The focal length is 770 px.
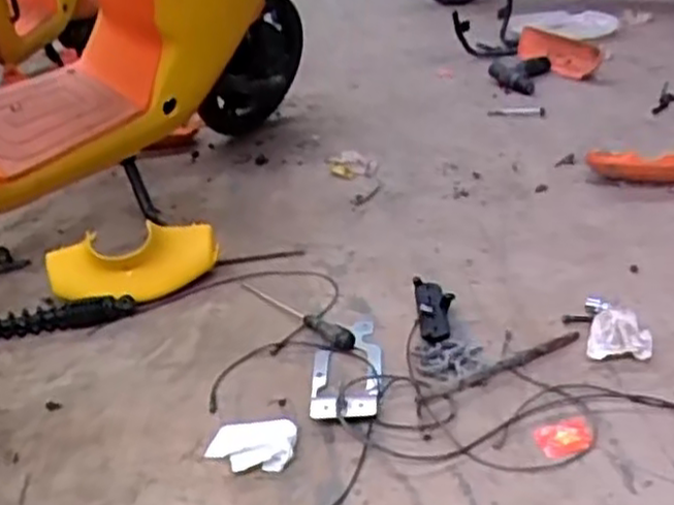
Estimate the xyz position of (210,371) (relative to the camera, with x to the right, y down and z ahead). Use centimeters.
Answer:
(-19.5, 18.3, 118.3)

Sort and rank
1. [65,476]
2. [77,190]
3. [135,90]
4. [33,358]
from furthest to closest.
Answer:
[77,190] → [135,90] → [33,358] → [65,476]

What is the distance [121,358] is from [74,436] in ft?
0.570

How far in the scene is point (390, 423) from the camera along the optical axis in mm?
1028

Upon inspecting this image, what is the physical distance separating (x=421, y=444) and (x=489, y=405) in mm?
126

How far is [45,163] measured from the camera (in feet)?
4.660

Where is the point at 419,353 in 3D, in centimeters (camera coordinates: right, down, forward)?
(12.1, 14.8, 113.0)

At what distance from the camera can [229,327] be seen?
128.6cm

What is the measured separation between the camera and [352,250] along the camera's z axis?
145.4 cm

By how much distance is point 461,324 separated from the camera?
3.993 feet

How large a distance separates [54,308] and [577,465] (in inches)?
34.61

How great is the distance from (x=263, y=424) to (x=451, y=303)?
393 millimetres

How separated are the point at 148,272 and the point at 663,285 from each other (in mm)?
886

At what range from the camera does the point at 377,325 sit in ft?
3.969

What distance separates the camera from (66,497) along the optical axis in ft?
3.182

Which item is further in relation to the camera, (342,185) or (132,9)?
(342,185)

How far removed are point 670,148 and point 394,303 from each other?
1.036 m

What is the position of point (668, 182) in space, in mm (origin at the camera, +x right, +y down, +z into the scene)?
(731, -155, 1705)

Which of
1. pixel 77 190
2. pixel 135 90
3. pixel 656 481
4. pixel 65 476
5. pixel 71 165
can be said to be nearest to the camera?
pixel 656 481

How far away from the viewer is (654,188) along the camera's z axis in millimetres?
1700

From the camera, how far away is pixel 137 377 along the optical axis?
1.181 metres

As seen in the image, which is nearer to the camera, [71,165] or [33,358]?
[33,358]

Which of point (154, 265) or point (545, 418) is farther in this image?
point (154, 265)
